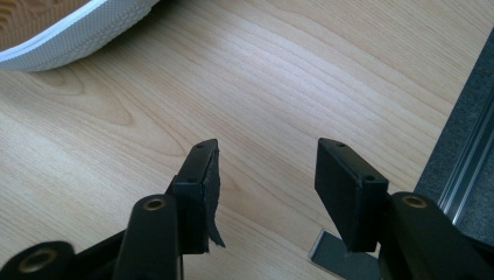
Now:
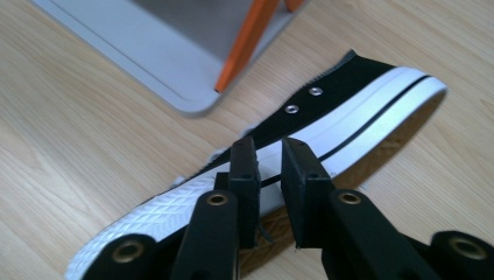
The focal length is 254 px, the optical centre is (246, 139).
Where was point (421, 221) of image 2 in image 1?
[372, 25]
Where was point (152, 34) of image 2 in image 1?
out of view
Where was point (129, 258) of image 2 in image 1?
on the gripper
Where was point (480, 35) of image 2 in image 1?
out of view
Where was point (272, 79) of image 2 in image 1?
out of view
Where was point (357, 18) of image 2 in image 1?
out of view
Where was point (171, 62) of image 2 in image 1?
out of view
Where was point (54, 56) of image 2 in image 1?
out of view
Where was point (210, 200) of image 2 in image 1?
on the gripper
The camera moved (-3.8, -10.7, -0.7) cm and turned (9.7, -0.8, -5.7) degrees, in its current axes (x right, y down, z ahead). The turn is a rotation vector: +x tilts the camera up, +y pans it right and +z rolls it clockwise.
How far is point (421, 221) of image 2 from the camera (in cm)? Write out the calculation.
In image 1: (372, 25)
Lens distortion: small
With the camera's turn undone = (372, 25) rotated by (-9.7, 0.8, 5.7) degrees = (378, 85)
Parallax in y = 85 - 221 = -136 px
Pixels from centre = 85 - 139 = -54 px
Depth = (focal length * move down - pixels from centre * move ahead) / parallax = (254 * (-10.7) - (-54) * (-0.7)) / (-136) = (-2717.8 - 37.8) / (-136) = -2755.6 / (-136) = 20.3 cm
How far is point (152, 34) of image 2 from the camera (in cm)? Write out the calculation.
In image 1: out of view, so can't triangulate
Depth by eye ≈ 22.0 cm
